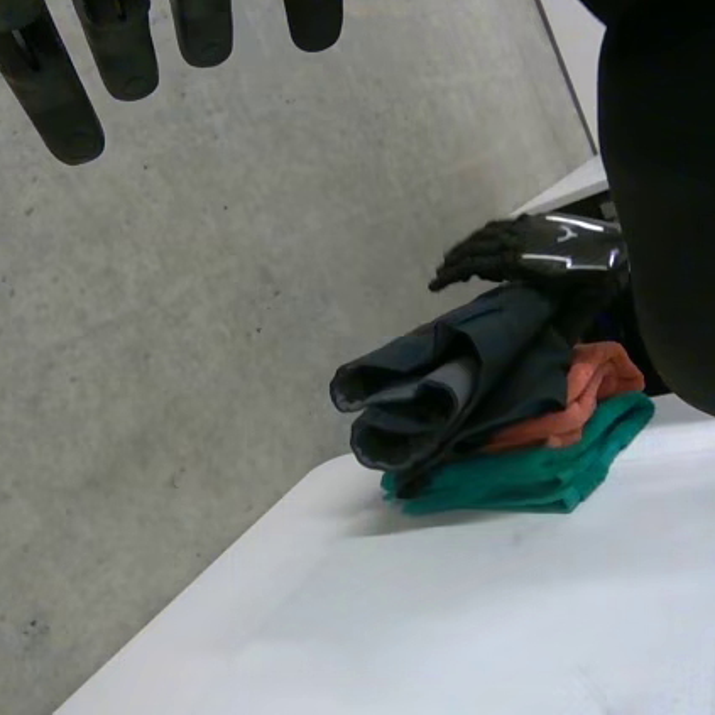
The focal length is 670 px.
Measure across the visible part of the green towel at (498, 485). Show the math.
Physical span ≈ 21.5 cm
Edges: (411, 514), (629, 442)
Span in pixels = √((629 − 411)² + (514 − 442)²) = 230 px
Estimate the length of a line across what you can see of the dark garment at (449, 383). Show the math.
Physical span ≈ 19.8 cm
Edges: (352, 427), (559, 335)
Span in pixels = √((559 − 352)² + (427 − 335)²) = 227 px
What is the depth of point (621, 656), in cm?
37.8
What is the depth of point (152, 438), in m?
0.756
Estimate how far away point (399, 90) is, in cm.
143.6
